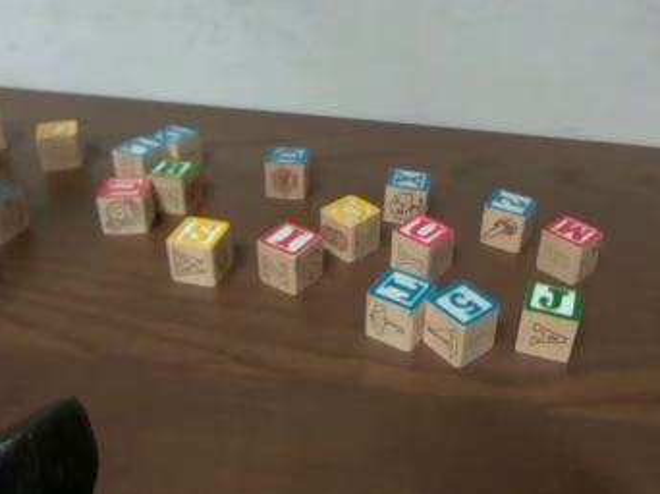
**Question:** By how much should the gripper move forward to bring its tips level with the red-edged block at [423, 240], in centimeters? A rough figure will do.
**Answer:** 28

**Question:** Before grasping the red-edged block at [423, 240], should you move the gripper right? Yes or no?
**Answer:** Yes

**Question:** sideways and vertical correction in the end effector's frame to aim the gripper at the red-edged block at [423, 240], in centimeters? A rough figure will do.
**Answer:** right: 2, down: 11

